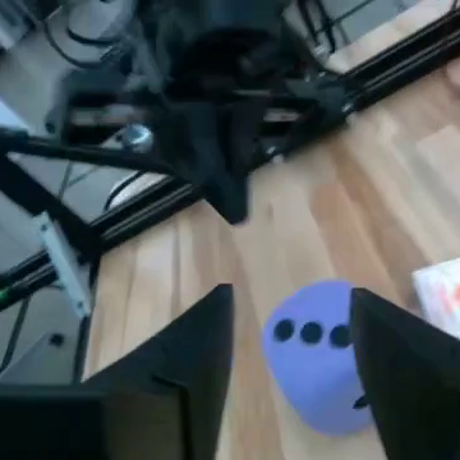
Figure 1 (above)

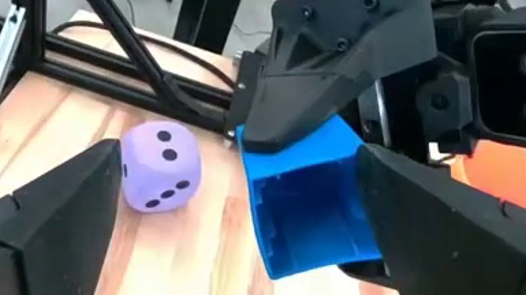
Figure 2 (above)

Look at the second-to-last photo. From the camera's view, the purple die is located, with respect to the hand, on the right.
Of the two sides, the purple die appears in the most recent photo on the left.
